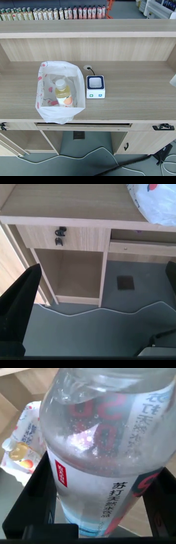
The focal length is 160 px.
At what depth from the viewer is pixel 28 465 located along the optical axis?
519 millimetres

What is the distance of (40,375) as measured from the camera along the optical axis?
821mm

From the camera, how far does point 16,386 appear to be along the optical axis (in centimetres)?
91.6

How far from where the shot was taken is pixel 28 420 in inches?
25.50

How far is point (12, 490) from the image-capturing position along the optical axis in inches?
65.04

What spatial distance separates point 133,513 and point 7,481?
1.714m

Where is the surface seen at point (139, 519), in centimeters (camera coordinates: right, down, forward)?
(12.2, 15.3, 38.5)

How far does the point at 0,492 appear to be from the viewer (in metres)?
1.687

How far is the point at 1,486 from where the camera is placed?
1.749 meters

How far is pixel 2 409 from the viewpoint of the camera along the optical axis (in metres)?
0.902

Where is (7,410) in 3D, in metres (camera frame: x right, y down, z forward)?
(-0.479, -0.269, 0.925)

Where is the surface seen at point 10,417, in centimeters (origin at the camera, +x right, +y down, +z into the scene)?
(-47.4, -23.6, 94.6)

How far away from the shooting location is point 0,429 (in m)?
0.921
